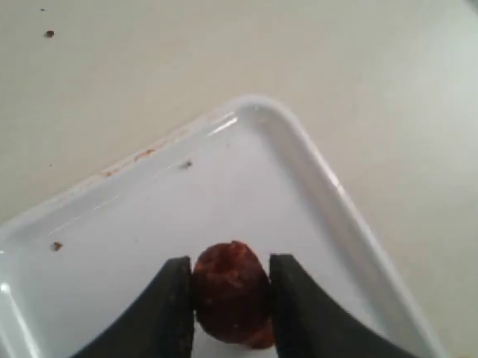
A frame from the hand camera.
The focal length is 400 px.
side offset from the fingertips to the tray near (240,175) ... right 0.9 centimetres
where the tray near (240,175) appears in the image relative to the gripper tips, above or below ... above
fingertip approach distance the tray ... 12.8 centimetres
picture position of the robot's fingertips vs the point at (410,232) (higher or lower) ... lower
